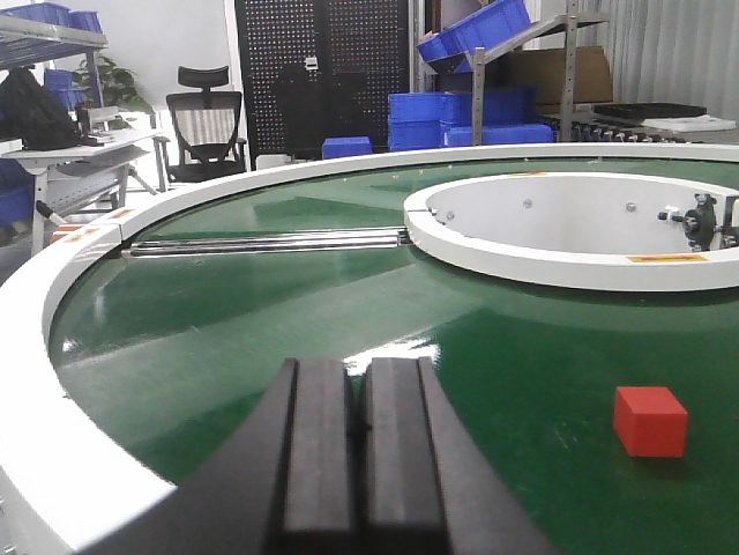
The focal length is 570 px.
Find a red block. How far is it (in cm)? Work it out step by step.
Position in the image: (650, 419)
Edges: (651, 386), (651, 456)
Size in pixels = 456 − 386 = 70 px
Actual size ≈ 4.7 cm
Distance = focal length × actual size ÷ size in pixels = 570 × 4.7 ÷ 70 = 38.3 cm
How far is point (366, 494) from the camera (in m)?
0.081
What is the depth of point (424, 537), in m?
0.075
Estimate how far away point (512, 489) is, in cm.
37.0
